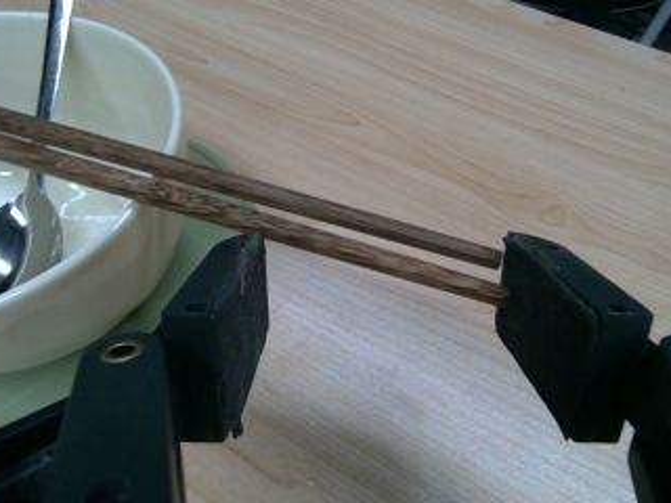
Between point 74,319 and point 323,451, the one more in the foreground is point 74,319.
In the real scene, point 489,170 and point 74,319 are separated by 7 inches, point to point.
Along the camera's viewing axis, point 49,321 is 4 inches out.
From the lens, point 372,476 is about 6 inches away.
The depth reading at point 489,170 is 9 inches.
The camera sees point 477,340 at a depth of 7 inches.
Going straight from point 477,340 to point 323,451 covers 3 inches.
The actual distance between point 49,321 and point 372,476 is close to 4 inches.
